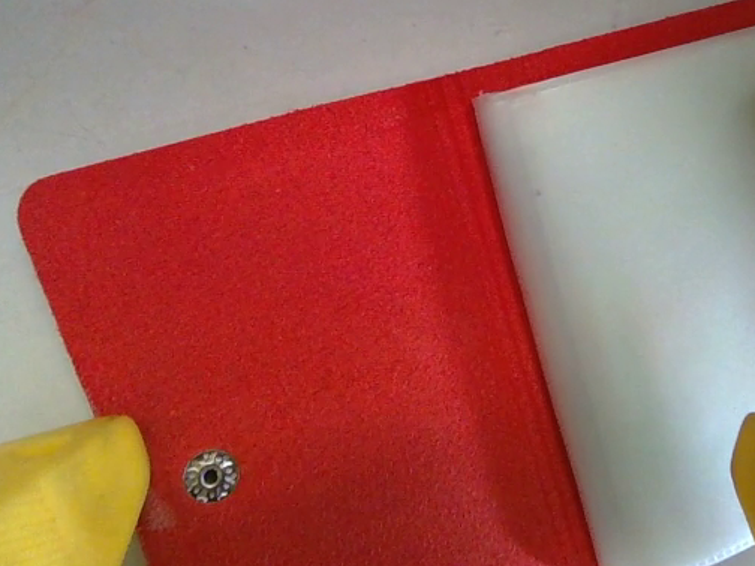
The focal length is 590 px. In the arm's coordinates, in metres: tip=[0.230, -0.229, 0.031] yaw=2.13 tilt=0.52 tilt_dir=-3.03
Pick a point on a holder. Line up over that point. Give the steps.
Holder: at (322, 319)
Where the gripper would land: (418, 418)
Gap right in the image: about -0.017 m
Gap up in the image: about 0.019 m
Image right, in the arm's axes = (cos(yaw), sin(yaw)) = (cos(2.13), sin(2.13)) = (-0.531, 0.848)
Image up, in the arm's axes = (-sin(yaw), cos(yaw)) = (-0.848, -0.531)
Move = gap right * image right + gap up * image up = -0.017 * (-0.531, 0.848) + 0.019 * (-0.848, -0.531) = (-0.007, -0.025) m
New position = tip + move = (0.230, -0.229) + (-0.007, -0.025) = (0.223, -0.254) m
Length of the move = sqrt((-0.007)^2 + (-0.025)^2) = 0.026 m
Lined up already (within 0.02 m)? 0.026 >= 0.02, so no
